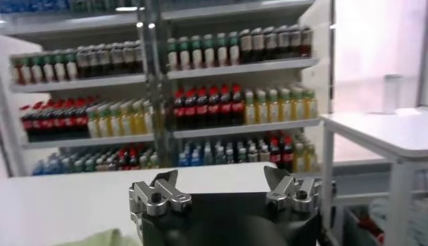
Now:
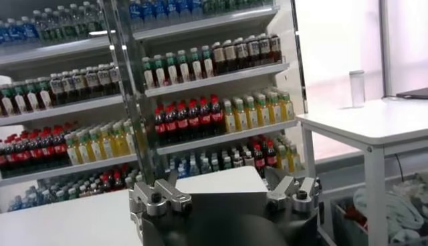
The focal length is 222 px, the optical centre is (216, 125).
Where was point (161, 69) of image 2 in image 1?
[186, 52]
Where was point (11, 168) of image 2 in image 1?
[36, 134]
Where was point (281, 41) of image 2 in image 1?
[314, 34]
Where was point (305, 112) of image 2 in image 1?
[331, 112]
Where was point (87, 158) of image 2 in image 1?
[106, 132]
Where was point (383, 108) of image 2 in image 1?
[418, 118]
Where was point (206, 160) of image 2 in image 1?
[221, 148]
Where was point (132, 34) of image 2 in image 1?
[160, 13]
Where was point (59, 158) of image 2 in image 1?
[80, 129]
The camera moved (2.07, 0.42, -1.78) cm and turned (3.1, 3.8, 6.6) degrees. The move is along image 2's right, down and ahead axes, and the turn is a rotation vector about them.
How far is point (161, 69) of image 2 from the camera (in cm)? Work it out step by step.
Same point in image 1: (186, 52)
Lens distortion: small
Corrected for the turn = (186, 52) rotated by (-3.1, -3.8, -6.6) degrees = (164, 69)
Disparity in x = 164 - 161 = 3 px, too small to triangulate
Depth ≈ 132.3 cm
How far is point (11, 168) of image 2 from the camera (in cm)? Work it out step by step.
Same point in image 1: (36, 134)
Lens distortion: small
Corrected for the turn = (36, 134) rotated by (-3.1, -3.8, -6.6) degrees = (12, 170)
Disparity in y = 170 - 168 = 2 px, too small to triangulate
Depth ≈ 133.3 cm
